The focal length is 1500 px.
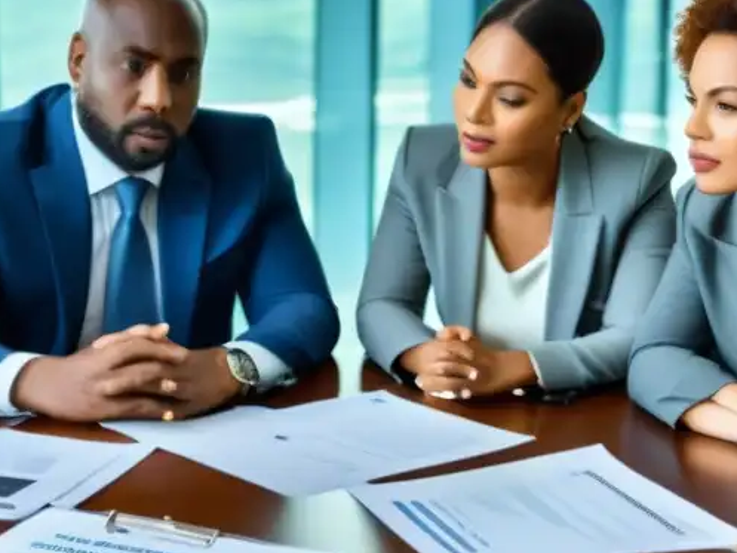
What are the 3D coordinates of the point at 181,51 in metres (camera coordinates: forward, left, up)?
(2.65, 0.33, 0.40)

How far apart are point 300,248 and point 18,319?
543 mm

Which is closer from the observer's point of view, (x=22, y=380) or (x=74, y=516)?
(x=74, y=516)

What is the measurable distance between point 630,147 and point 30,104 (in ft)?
3.63

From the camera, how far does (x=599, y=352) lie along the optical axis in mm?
2514

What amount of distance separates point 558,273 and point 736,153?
0.48m

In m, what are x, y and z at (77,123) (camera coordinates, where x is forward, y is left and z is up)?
(2.69, 0.52, 0.27)

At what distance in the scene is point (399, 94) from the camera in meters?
4.43

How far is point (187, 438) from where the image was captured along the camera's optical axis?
214cm

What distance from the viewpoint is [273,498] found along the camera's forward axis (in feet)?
6.16

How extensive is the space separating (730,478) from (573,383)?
44cm

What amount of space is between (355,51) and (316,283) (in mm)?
1558

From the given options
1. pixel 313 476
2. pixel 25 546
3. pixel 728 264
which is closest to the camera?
pixel 25 546

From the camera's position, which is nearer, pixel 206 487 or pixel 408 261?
pixel 206 487

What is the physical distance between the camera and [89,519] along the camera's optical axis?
1742mm

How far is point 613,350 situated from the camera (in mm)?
2527

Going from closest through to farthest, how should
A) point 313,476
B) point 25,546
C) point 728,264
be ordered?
point 25,546
point 313,476
point 728,264

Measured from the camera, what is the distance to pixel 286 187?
2.87 meters

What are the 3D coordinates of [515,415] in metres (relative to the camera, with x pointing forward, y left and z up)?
(2.32, -0.23, -0.22)

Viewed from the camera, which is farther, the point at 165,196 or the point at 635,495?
the point at 165,196

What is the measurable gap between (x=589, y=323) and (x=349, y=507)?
990 millimetres

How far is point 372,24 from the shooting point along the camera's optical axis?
4.19m

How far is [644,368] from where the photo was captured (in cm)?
237
